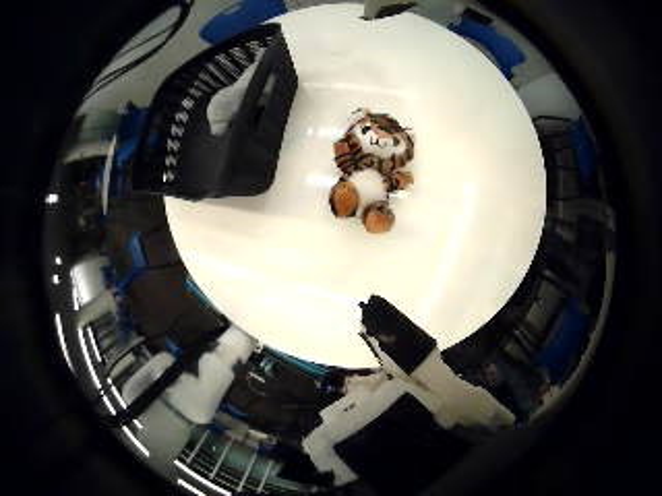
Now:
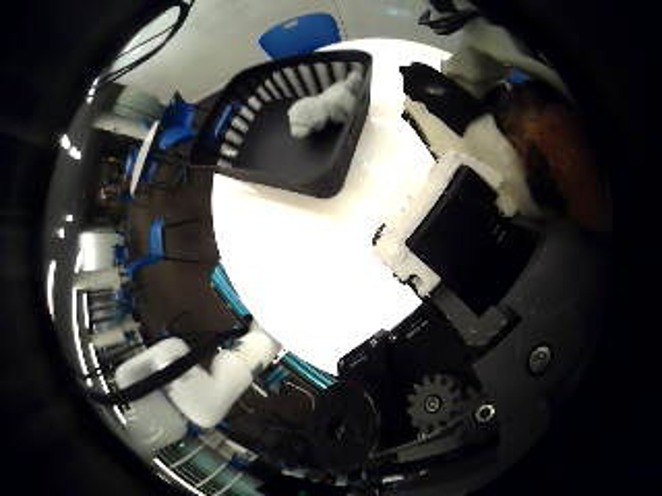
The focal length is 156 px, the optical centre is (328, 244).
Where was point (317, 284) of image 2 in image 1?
[268, 281]
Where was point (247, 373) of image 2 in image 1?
[226, 370]
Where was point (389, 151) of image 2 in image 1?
[320, 128]
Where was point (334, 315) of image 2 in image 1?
[290, 308]
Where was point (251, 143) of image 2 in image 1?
[186, 147]
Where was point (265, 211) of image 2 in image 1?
[209, 216]
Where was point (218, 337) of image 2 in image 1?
[200, 341]
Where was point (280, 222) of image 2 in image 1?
[222, 225]
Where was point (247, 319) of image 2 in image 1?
[223, 318]
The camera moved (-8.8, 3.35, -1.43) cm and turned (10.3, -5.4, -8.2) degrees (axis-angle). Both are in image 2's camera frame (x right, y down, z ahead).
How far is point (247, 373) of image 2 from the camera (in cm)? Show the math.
Match in image 1: (226, 370)
Lens distortion: too large to triangulate
Depth ≈ 23.7 cm
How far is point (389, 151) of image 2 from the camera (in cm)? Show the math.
Match in image 1: (320, 128)
Lens distortion: too large to triangulate
Depth ≈ 27.3 cm
